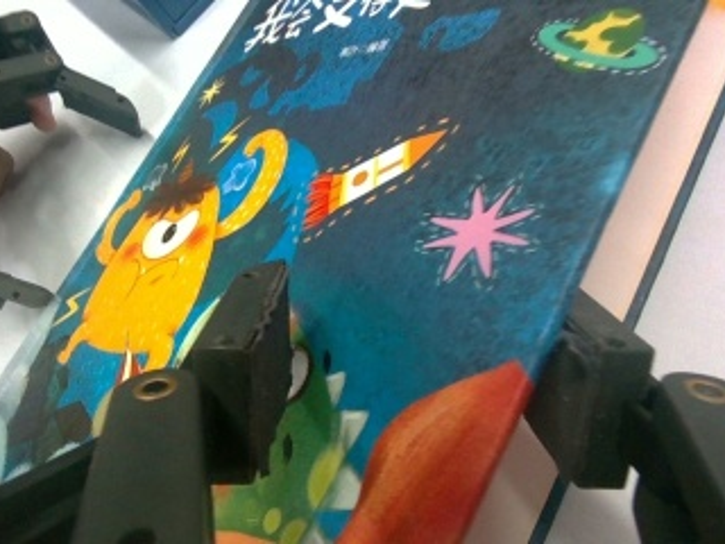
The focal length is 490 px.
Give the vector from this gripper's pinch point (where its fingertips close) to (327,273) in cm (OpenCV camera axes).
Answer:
(-1.6, -0.6, 1.8)

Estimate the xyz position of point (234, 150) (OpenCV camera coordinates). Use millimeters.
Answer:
(-52, -50, 201)

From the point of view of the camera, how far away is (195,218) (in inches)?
7.53

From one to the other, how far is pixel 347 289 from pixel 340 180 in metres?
0.054

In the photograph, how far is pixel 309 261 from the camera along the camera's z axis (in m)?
0.141

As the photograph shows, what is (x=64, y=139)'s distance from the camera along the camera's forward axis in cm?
29.0

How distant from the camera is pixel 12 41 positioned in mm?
229

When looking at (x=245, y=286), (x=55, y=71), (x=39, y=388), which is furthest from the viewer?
(x=55, y=71)

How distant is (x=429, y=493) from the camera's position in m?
0.078

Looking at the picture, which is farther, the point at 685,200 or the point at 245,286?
the point at 685,200

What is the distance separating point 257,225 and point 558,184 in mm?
106

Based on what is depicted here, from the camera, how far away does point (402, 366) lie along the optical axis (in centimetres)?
9.2

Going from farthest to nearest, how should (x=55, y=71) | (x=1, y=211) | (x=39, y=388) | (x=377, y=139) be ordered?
(x=1, y=211)
(x=55, y=71)
(x=39, y=388)
(x=377, y=139)

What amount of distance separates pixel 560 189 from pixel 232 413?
0.236 feet

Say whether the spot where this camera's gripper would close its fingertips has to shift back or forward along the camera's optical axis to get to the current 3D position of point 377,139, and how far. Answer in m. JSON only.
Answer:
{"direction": "forward", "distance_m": 0.050}

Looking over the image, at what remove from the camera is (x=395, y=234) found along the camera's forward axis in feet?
0.399

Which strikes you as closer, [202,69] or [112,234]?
[112,234]

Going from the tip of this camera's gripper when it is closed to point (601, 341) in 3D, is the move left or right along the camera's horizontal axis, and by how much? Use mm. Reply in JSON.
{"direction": "right", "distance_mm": 29}

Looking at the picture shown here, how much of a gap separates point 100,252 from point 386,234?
0.153 m

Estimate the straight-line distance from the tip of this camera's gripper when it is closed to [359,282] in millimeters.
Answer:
10

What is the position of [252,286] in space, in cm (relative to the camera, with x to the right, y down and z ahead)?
(-2.1, 0.3, 9.2)

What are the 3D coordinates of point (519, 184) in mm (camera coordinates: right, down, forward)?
(33, -18, 103)

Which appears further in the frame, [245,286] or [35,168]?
[35,168]

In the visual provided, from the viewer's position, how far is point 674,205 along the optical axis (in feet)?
0.459

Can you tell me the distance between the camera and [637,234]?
141 millimetres

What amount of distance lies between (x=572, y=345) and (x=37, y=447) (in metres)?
0.192

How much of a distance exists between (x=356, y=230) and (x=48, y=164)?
0.796 feet
